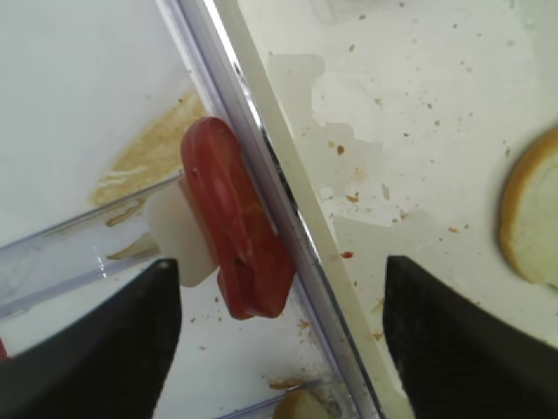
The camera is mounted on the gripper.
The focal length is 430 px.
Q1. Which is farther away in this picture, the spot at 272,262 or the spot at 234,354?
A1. spot at 234,354

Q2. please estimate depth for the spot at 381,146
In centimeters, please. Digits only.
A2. 20.3

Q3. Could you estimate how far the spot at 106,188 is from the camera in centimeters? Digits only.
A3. 21.2

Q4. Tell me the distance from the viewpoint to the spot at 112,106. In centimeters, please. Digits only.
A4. 20.2

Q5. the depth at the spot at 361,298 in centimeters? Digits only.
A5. 22.4

